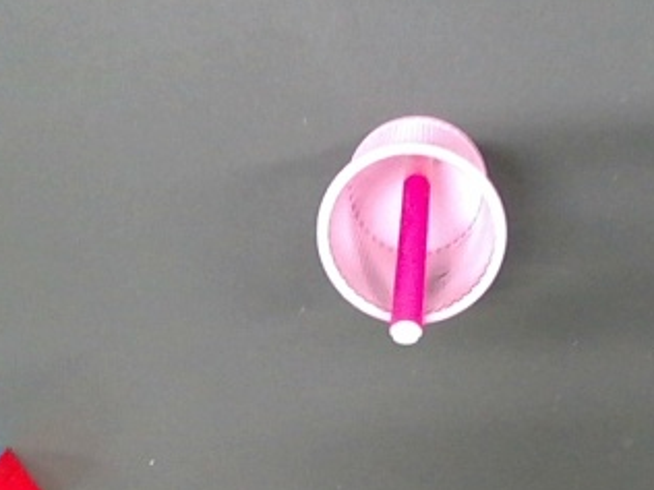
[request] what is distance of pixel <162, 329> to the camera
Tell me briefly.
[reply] Pixel <162, 329> sits about 52.3 cm away.
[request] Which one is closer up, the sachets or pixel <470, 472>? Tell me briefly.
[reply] I don't see the sachets anywhere in the frame.
